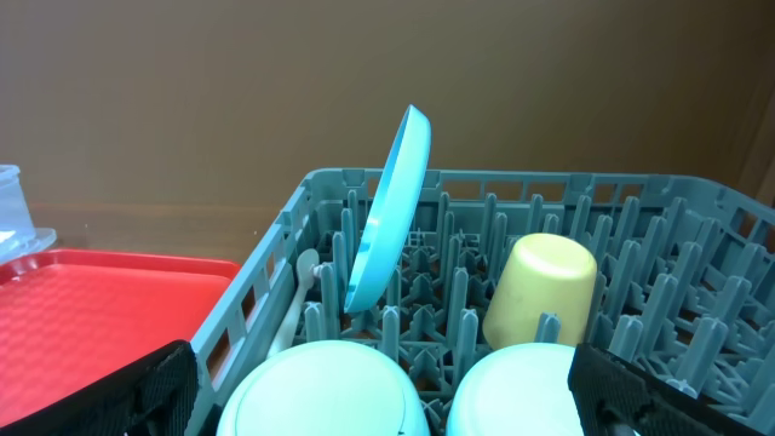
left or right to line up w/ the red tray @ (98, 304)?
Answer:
left
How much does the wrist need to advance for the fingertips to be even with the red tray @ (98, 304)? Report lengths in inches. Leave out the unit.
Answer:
10.2
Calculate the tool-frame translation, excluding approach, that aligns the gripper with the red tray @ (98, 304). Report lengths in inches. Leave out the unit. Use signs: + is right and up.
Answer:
[-11.9, -7.2]
